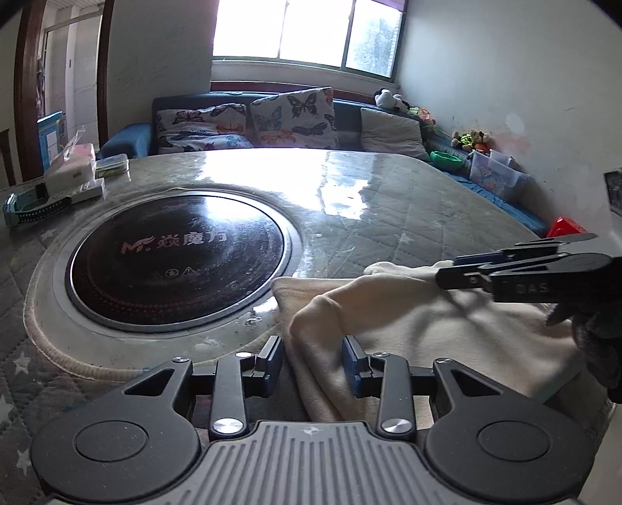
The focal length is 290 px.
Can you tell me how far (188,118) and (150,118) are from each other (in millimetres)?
357

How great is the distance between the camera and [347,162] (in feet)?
1.861

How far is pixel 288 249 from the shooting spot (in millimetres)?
287

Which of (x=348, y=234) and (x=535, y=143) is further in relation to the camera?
(x=535, y=143)

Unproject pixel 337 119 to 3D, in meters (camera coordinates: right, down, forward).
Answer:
(0.192, -1.215, 2.048)

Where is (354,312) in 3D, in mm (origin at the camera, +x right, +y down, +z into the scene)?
(28, 26, 195)

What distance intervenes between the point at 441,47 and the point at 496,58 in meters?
0.707

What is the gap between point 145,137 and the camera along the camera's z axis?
1.314m

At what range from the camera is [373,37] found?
240.7 cm

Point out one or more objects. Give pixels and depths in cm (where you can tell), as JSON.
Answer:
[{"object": "cream garment", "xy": [408, 323], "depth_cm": 19.7}, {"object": "bright window", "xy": [307, 33]}]

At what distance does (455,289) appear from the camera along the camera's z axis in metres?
0.220

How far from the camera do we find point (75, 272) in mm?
212

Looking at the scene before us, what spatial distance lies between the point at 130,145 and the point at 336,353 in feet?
4.620

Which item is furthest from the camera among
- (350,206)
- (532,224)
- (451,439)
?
(532,224)

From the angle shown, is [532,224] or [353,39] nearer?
[532,224]

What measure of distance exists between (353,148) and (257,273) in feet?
7.205

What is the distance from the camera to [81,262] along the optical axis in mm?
223

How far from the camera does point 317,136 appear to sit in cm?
192.8
